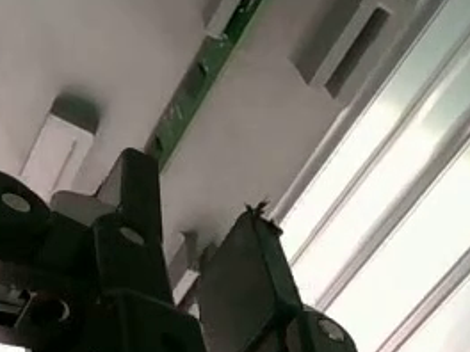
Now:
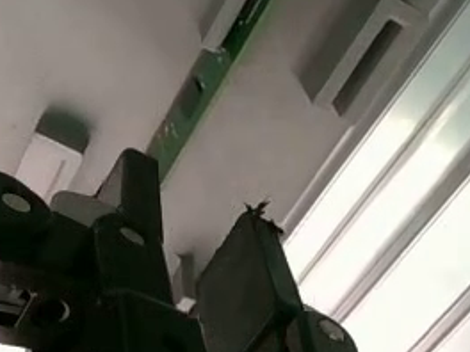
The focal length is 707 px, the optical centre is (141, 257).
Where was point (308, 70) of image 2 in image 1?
[304, 55]
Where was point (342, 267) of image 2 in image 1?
[334, 248]
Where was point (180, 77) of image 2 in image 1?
[185, 62]
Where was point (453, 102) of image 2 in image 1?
[439, 86]
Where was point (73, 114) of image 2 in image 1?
[85, 98]
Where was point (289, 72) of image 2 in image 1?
[286, 56]
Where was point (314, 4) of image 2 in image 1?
out of view
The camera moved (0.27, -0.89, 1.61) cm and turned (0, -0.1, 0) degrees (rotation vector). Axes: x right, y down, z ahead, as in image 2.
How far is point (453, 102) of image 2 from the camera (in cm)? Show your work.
In image 1: (439, 86)
Lens distortion: small
Without the rotation = (439, 86) rotated by (0, 0.1, 0) degrees = (440, 86)
Disparity in y = 86 - 102 = -16 px
Pixels from centre = 86 - 257 = -171 px
Depth = (focal length * move down - pixels from centre * move ahead) / disparity = (707 * (-0.89) - (-171) * 1.61) / (-16) = (-629.23 - (-275.31)) / (-16) = -353.92 / (-16) = 22.1 cm
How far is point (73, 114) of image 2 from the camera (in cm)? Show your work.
In image 1: (85, 98)
Lens distortion: small
Without the rotation = (85, 98) rotated by (0, 0.1, 0) degrees = (86, 98)
Disparity in y = 98 - 114 = -16 px
Pixels from centre = 98 - 257 = -159 px
Depth = (focal length * move down - pixels from centre * move ahead) / disparity = (707 * (-0.89) - (-159) * 1.61) / (-16) = (-629.23 - (-255.99)) / (-16) = -373.24 / (-16) = 23.3 cm
